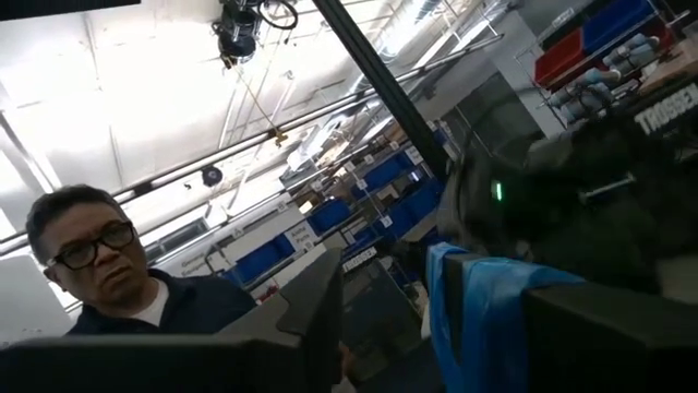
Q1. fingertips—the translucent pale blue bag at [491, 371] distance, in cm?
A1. 5.0

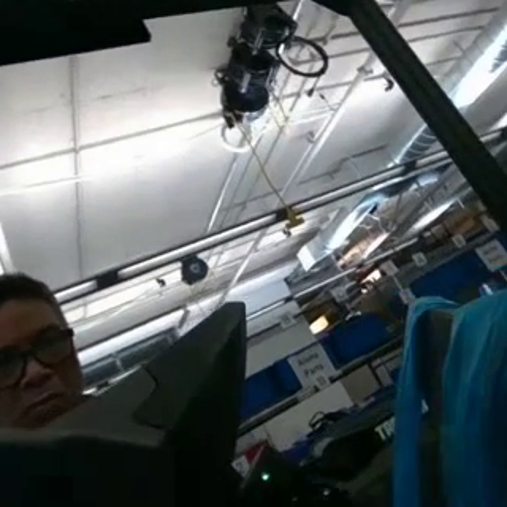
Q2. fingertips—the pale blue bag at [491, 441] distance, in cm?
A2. 4.5

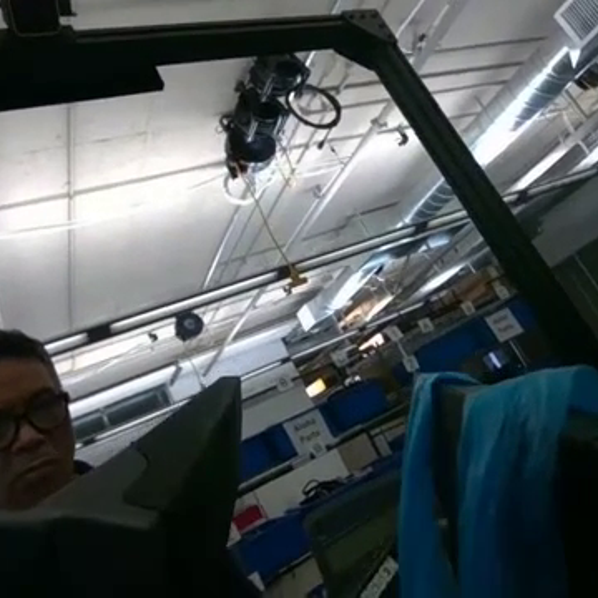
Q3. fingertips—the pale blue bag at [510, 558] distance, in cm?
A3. 4.8

